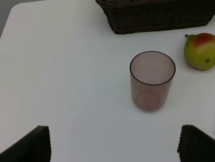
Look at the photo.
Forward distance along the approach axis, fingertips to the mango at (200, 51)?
about 24.5 cm
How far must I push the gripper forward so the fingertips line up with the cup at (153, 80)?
about 21.1 cm
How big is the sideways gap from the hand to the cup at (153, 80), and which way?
right: 7.1 cm
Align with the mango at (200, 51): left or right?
right
